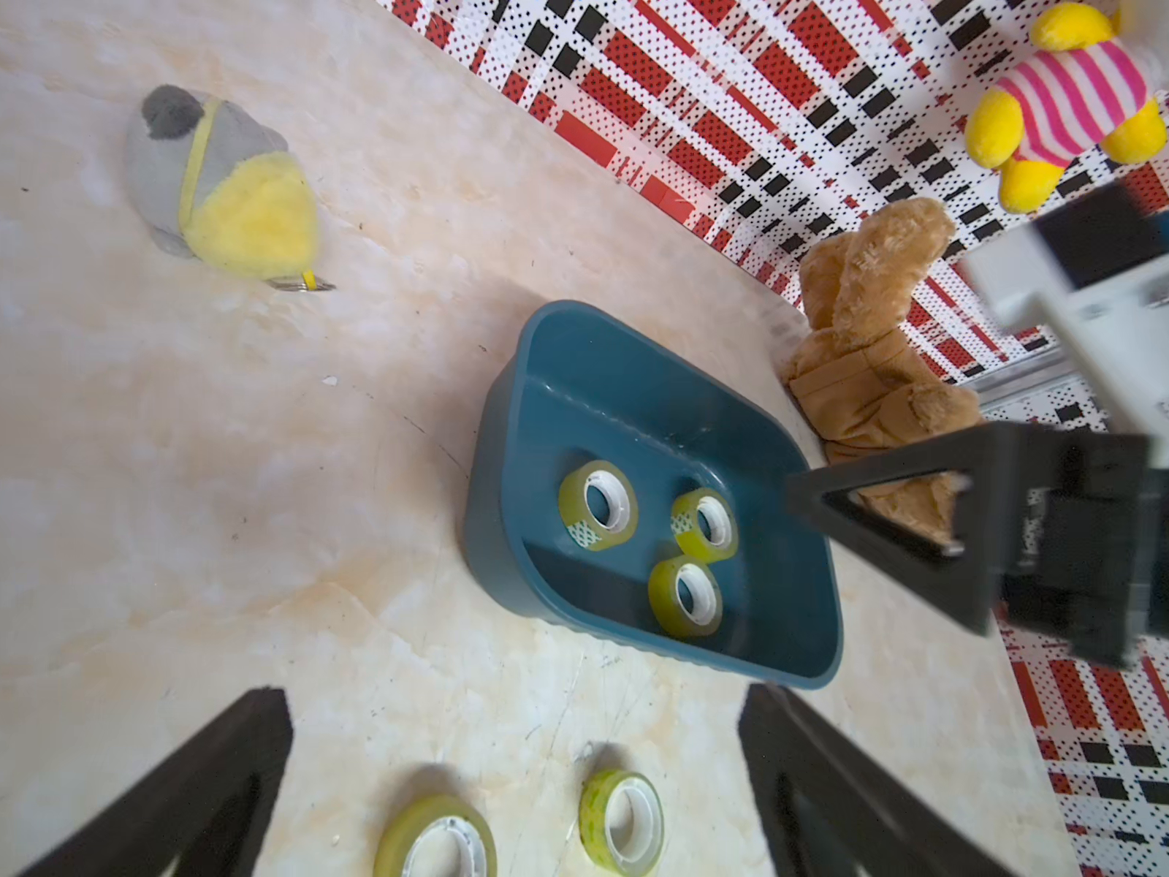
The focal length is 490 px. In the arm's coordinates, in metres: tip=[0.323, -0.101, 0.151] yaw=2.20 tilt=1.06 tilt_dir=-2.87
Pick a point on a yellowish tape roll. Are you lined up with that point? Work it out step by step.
Yellowish tape roll: at (620, 805)
Where the gripper would land if lowered straight down: (330, 713)
Error right in the picture ≈ 0.152 m
Error up in the picture ≈ -0.039 m
Picture right, in the arm's axes = (cos(yaw), sin(yaw)) = (cos(2.20), sin(2.20)) = (-0.589, 0.808)
Picture up, in the arm's axes = (-sin(yaw), cos(yaw)) = (-0.808, -0.589)
Move = error right × picture right + error up × picture up = 0.152 × (-0.589, 0.808) + (-0.039) × (-0.808, -0.589) = (-0.058, 0.146) m
New position = tip + move = (0.323, -0.101) + (-0.058, 0.146) = (0.265, 0.045) m
Distance to move = √((-0.058)² + 0.146²) = 0.157 m
Lined up (within 0.02 m)? 0.157 ≥ 0.02, so no
